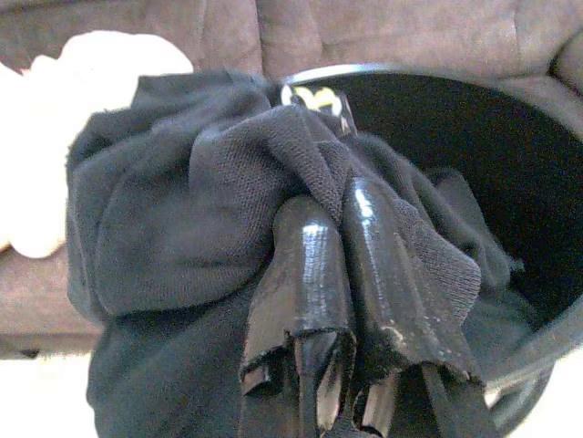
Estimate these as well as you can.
Operator: What depth does the camera see point [477, 15] at, in cm? Digits only.
Robot: 79.8
Operator: I'm trying to figure out if point [97, 175] or point [435, 57] is closer to the camera. Which?
Robot: point [97, 175]
Operator: Could you estimate how far point [301, 78] is from the camera, in cm? Digits only.
Robot: 34.5
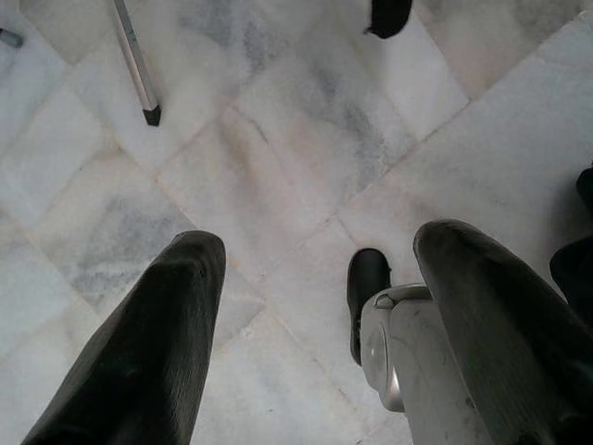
Operator: What depth does the camera see point [259, 149] at, in cm? Digits only.
Robot: 65.0
Operator: Could you estimate how far point [156, 57] is from the camera, in cm? Digits only.
Robot: 66.9
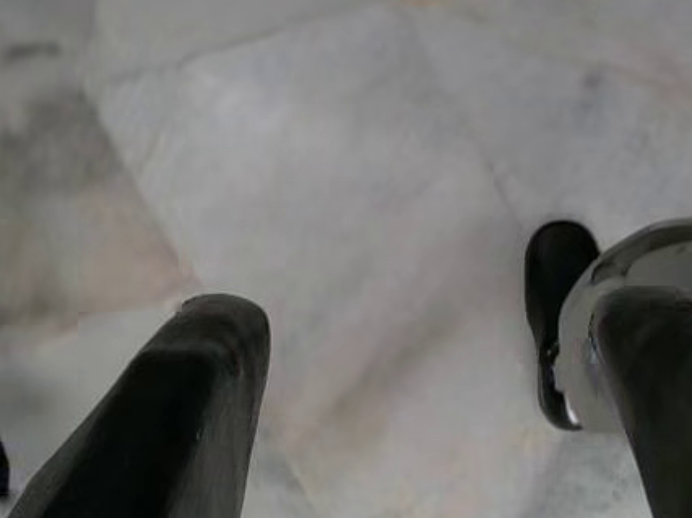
Operator: What depth does the camera see point [622, 69] at, in cm? Digits only.
Robot: 58.5
Operator: Could you estimate how far point [301, 226] is from the camera, in cm? Digits only.
Robot: 65.5
